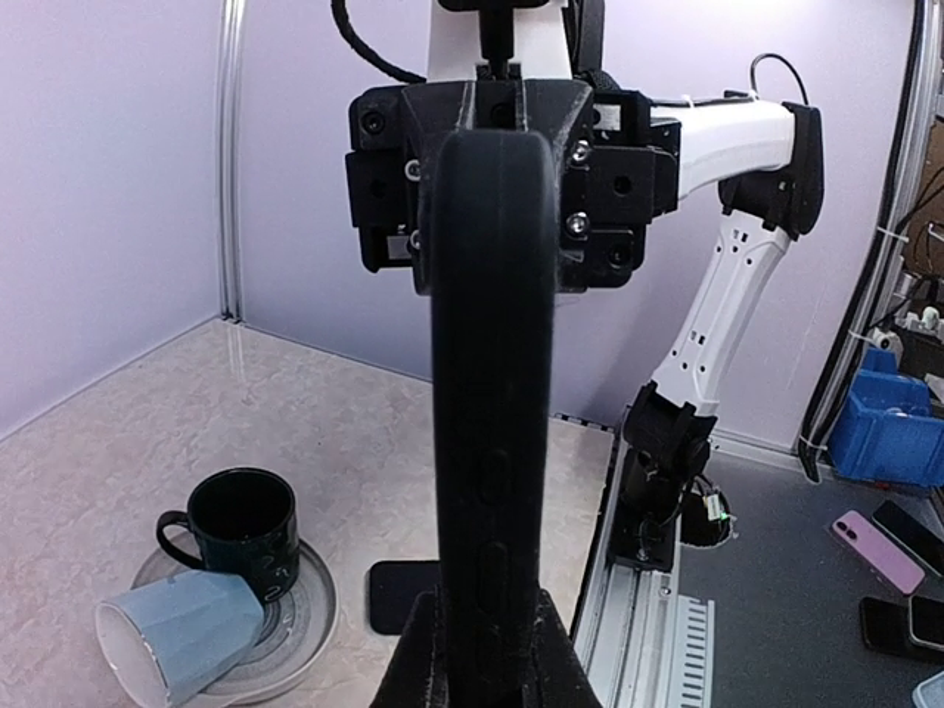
Input: Determine whether the light blue mug at x=174, y=633 is within 36 cm of the end-effector fingertips.
Output: Yep.
